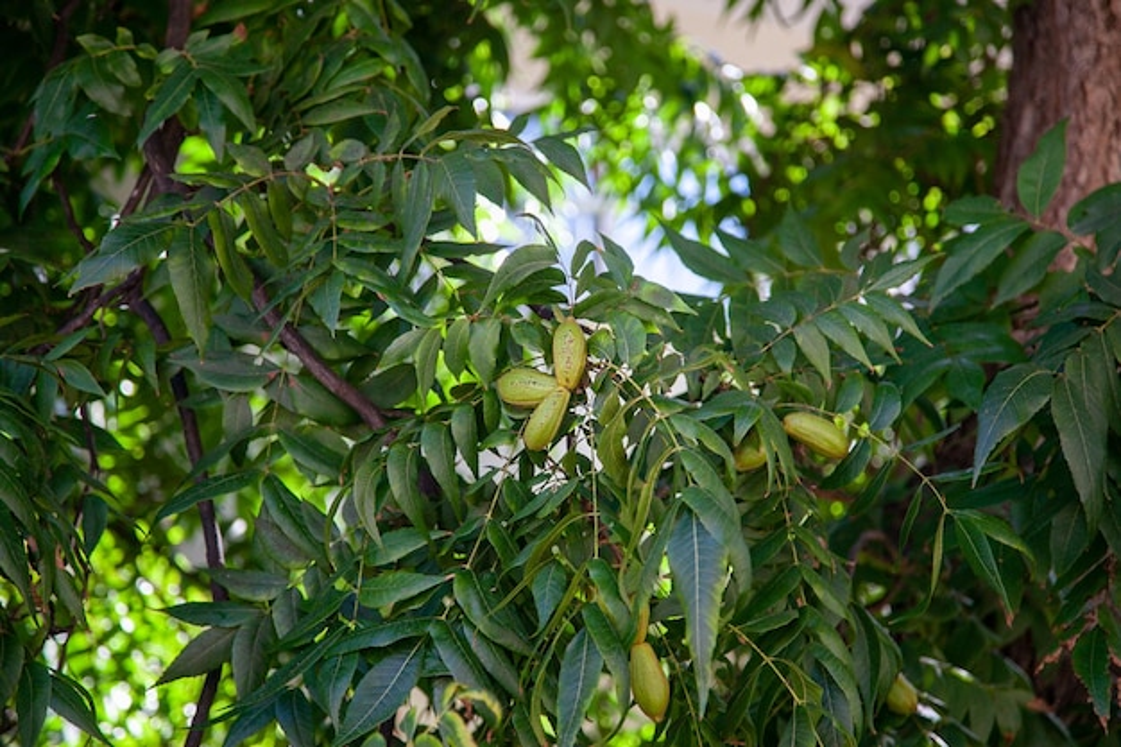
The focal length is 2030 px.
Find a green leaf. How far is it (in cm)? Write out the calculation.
Pixel: (699, 593)
Opposite edges: (690, 511), (702, 715)
Apparent size = sqrt((702 - 690)^2 + (715 - 511)^2) = 204 px
Physical size ≈ 10.8 cm
Depth = focal length * physical size / apparent size = 2030 * 10.8 / 204 = 107.5 cm
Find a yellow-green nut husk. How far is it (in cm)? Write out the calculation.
Pixel: (649, 681)
Opposite edges: (638, 643), (659, 721)
Apparent size = sqrt((659 - 638)^2 + (721 - 643)^2) = 81 px
Physical size ≈ 4.5 cm
Depth = focal length * physical size / apparent size = 2030 * 4.5 / 81 = 112.8 cm
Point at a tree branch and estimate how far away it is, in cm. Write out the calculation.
Pixel: (316, 362)
Opposite edges: (253, 287), (380, 429)
Apparent size = sqrt((380 - 253)^2 + (429 - 287)^2) = 191 px
Physical size ≈ 13.1 cm
Depth = focal length * physical size / apparent size = 2030 * 13.1 / 191 = 139.2 cm
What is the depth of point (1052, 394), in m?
1.349
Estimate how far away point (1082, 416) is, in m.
1.337
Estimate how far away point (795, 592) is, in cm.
127.9
